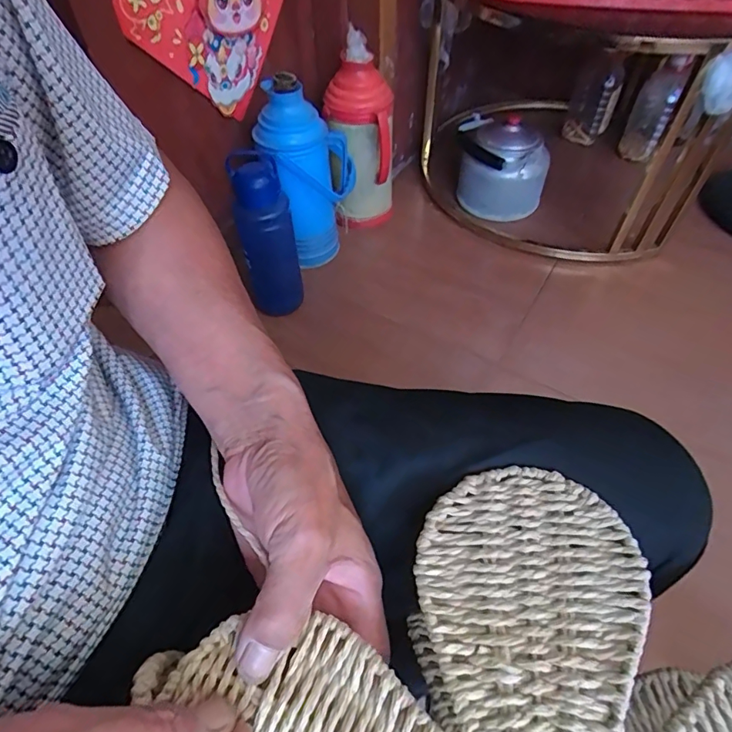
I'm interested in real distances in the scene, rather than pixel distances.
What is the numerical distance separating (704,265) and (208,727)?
1273 mm

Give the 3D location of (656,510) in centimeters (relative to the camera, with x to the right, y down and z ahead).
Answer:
(16.2, 8.1, 27.2)

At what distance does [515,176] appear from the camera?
3.732 feet

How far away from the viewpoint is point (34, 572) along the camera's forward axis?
0.751 ft

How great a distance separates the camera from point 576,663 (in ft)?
0.756

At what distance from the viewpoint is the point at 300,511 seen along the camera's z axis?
0.245m

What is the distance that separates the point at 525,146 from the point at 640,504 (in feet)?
3.385

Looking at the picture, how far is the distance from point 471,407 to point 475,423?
0.021m

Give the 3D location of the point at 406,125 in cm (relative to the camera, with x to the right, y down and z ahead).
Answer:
(10.7, -63.5, 128.9)

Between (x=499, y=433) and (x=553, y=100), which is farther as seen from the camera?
(x=553, y=100)

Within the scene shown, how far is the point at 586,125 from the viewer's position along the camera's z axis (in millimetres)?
1452

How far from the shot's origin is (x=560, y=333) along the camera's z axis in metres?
1.037

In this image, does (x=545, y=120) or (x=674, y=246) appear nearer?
(x=674, y=246)

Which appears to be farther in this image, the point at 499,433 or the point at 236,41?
the point at 236,41

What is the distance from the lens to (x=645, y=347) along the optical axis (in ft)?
3.232

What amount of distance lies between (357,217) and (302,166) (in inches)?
10.10

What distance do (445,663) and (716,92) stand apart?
1.089 m

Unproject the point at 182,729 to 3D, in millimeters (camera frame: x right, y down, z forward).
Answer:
(-75, 148, 199)

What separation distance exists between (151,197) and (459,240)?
1020mm

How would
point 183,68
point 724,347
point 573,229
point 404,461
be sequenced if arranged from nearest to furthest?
1. point 404,461
2. point 183,68
3. point 724,347
4. point 573,229

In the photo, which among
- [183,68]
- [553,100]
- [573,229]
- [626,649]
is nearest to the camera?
[626,649]

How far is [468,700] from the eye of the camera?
0.741 feet

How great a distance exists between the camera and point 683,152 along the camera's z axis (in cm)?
127.1
